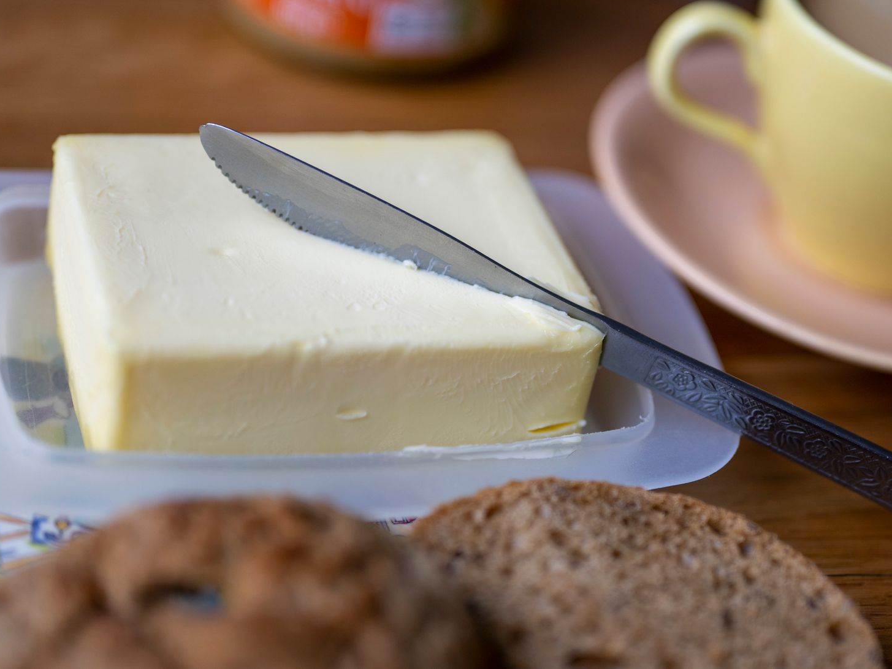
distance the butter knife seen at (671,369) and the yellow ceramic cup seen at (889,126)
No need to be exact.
My estimate is 82 millimeters.
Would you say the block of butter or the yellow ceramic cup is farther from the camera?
Probably the yellow ceramic cup.
